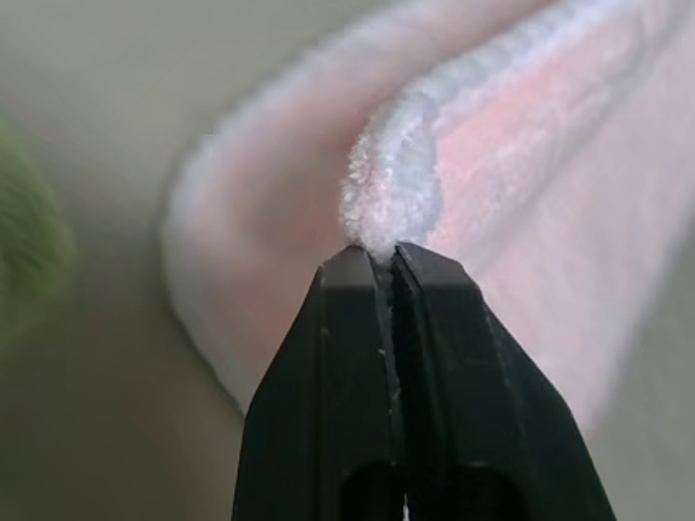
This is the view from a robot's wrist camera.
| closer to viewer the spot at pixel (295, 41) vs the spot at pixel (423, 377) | The spot at pixel (423, 377) |
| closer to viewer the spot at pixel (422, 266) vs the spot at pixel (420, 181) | The spot at pixel (422, 266) |
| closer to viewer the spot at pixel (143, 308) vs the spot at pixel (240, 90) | The spot at pixel (143, 308) |
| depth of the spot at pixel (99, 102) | 16 centimetres |
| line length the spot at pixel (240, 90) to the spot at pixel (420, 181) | 10 centimetres |
